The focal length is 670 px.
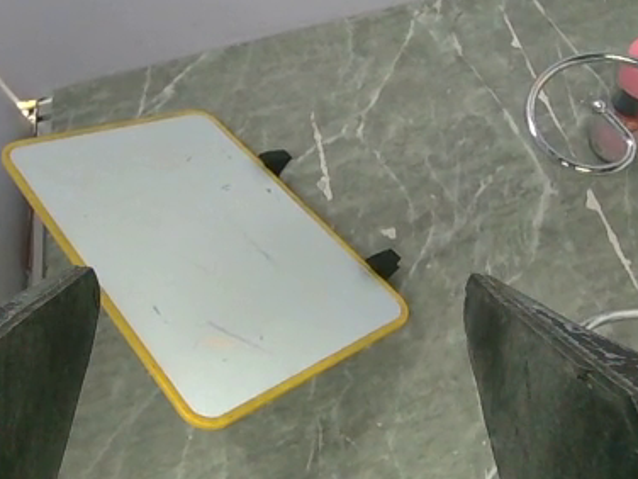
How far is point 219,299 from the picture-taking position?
0.476m

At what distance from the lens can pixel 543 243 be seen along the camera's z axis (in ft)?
1.892

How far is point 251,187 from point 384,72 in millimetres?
201

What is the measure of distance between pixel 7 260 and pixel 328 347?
0.343 metres

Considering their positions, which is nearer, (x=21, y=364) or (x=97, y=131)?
(x=21, y=364)

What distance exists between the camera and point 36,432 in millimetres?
115

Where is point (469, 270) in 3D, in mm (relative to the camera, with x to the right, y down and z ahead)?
(126, 26, 573)

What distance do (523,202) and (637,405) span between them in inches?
21.03

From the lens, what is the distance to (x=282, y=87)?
687 millimetres

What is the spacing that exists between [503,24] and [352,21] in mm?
159

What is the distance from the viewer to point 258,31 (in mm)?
717

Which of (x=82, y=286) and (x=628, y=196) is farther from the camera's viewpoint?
(x=628, y=196)

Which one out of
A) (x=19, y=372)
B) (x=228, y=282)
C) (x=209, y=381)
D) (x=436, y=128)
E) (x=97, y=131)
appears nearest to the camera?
(x=19, y=372)

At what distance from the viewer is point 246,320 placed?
46.9 centimetres

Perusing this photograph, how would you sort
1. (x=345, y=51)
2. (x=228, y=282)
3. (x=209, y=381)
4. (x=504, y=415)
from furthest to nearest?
(x=345, y=51) → (x=228, y=282) → (x=209, y=381) → (x=504, y=415)

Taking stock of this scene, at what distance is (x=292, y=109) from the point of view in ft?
2.206

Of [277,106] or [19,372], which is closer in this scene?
[19,372]

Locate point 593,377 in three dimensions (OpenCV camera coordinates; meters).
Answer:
(0.038, 0.019, 0.096)

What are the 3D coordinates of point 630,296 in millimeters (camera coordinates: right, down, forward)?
(249, 45, 548)

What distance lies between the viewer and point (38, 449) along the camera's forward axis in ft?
0.382

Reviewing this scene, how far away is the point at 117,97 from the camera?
707mm

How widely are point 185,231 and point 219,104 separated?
0.218 m

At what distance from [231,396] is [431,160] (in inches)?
12.35
